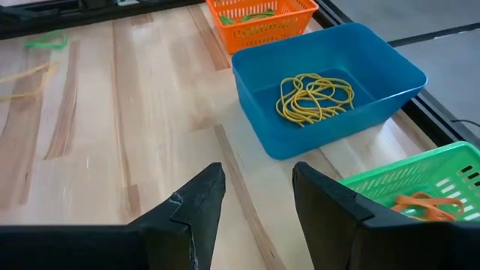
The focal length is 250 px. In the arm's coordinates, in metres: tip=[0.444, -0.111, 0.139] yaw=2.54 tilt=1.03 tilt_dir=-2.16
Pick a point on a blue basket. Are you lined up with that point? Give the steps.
Blue basket: pixel (330, 82)
Going straight down, the gripper lands at: (254, 250)
Error right in the image ≈ 0.110 m
Error up in the image ≈ 0.207 m
Image right, in the arm's axes = (cos(yaw), sin(yaw)) = (cos(2.54), sin(2.54)) = (-0.824, 0.566)
Image up, in the arm's axes = (-sin(yaw), cos(yaw)) = (-0.566, -0.824)
Move = error right × image right + error up × image up = 0.110 × (-0.824, 0.566) + 0.207 × (-0.566, -0.824) = (-0.208, -0.108) m
Target = tip + move = (0.444, -0.111) + (-0.208, -0.108) = (0.236, -0.219) m
Distance to move = √((-0.208)² + (-0.108)²) = 0.234 m
Lined up (within 0.02 m)? 0.234 ≥ 0.02, so no
